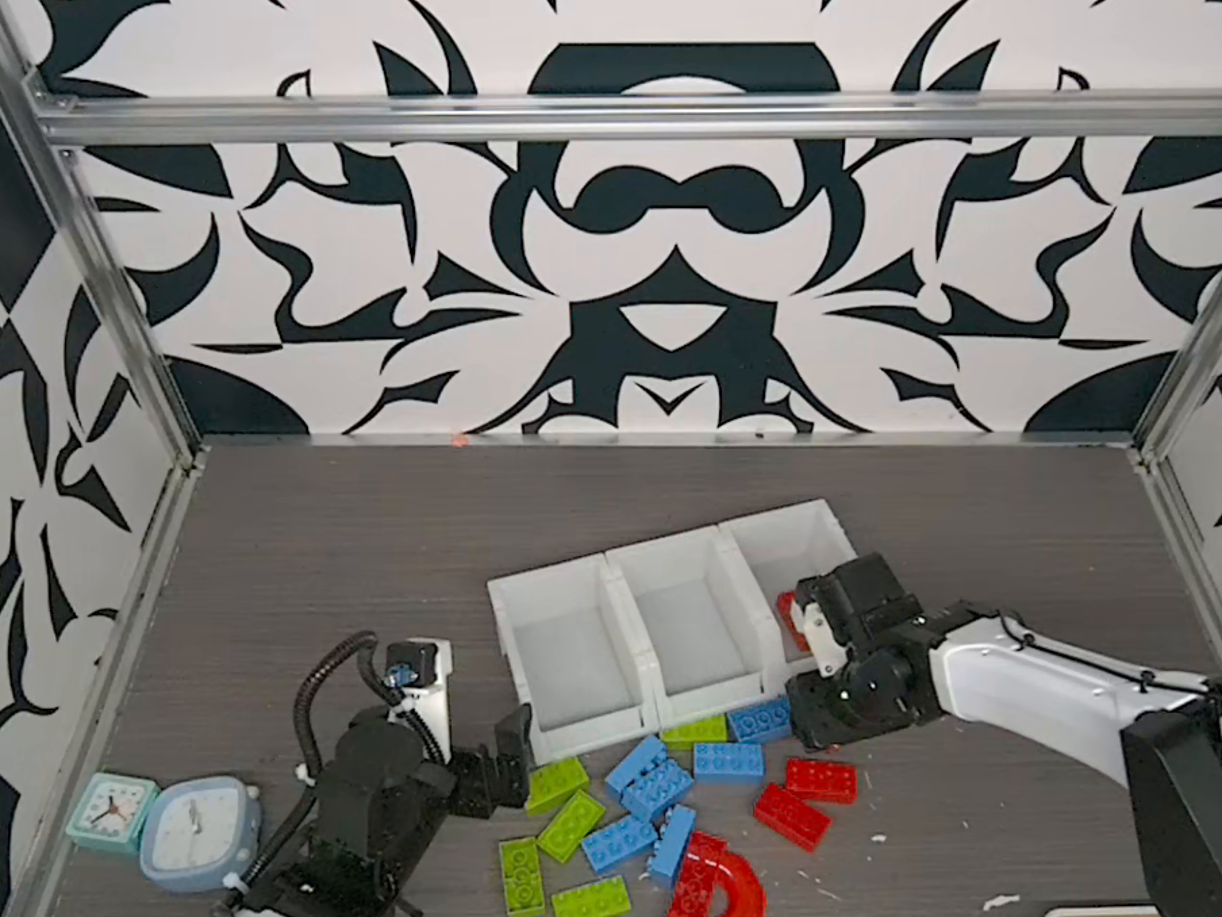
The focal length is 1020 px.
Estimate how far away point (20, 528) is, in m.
0.965
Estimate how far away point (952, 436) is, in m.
1.290
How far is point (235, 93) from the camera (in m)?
0.951
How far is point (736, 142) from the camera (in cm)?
99.5
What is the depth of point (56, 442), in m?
1.023
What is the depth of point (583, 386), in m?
1.233
